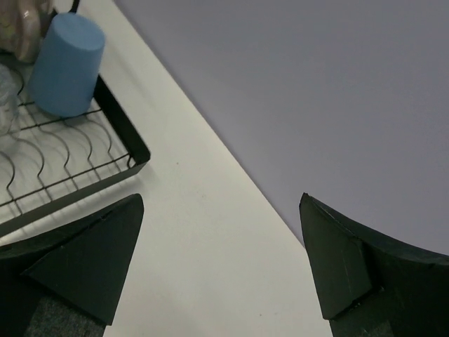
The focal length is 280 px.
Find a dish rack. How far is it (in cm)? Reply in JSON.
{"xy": [61, 161], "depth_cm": 39.6}
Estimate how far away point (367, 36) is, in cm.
42.2
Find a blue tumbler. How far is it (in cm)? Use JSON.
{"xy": [63, 80], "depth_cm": 36.7}
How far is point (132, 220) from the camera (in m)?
0.14
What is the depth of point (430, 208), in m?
0.48
